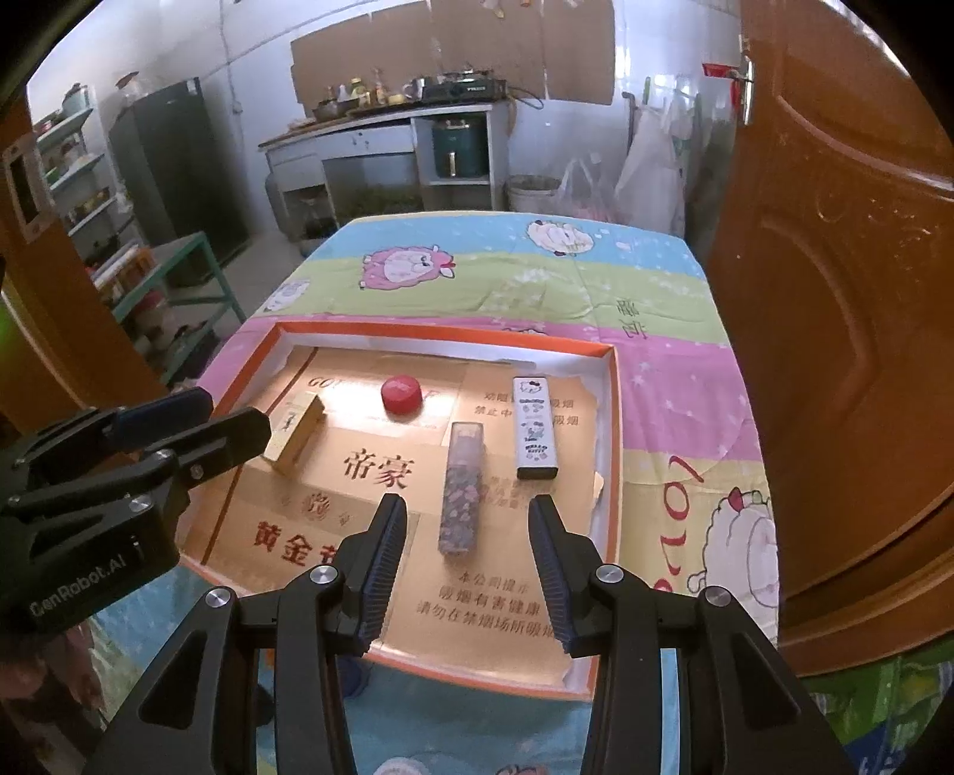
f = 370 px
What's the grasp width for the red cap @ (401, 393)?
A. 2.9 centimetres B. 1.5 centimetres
A
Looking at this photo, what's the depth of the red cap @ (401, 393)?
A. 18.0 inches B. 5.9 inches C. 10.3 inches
C
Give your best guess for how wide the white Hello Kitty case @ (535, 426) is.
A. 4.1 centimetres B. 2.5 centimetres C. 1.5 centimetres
B
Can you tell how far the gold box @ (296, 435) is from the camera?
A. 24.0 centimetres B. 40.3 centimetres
A
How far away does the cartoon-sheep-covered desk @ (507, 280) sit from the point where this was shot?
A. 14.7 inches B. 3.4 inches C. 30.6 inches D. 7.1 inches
A
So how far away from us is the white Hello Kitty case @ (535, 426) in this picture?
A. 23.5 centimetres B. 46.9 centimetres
A
